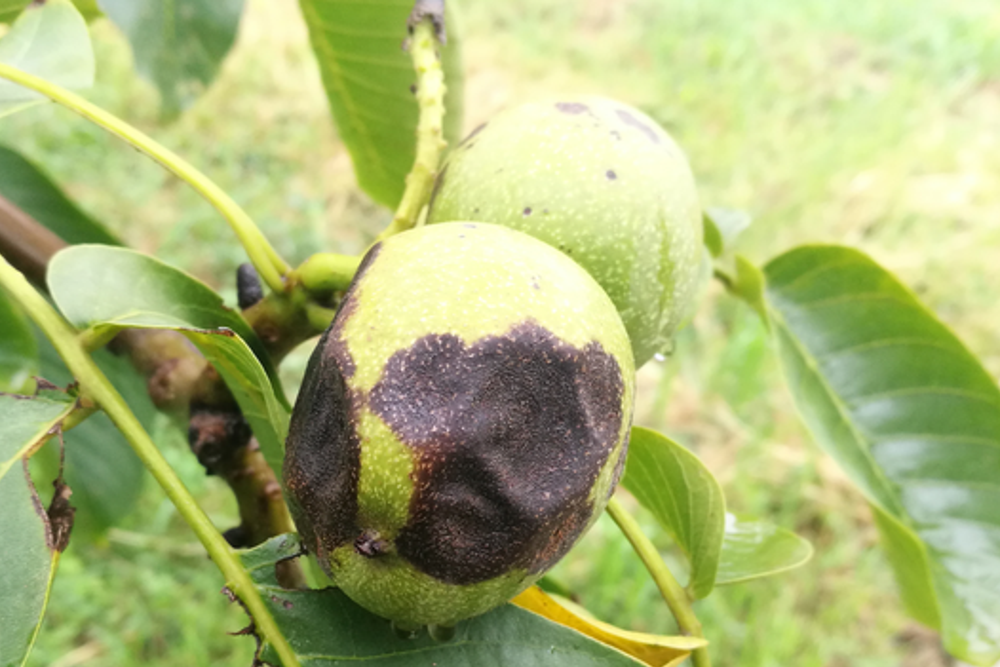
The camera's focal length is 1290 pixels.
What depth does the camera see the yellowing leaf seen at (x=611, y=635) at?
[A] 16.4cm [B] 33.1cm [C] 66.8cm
[A] 16.4cm
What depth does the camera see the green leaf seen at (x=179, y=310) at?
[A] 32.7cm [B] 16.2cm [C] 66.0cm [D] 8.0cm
[B] 16.2cm
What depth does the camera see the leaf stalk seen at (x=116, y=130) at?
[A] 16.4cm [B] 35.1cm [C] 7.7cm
[A] 16.4cm
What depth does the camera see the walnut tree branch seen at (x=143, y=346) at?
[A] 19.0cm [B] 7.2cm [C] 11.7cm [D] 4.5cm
[A] 19.0cm
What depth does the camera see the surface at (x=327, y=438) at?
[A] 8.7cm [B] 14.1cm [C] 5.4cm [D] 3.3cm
[B] 14.1cm
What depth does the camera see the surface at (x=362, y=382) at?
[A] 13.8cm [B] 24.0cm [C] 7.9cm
[A] 13.8cm
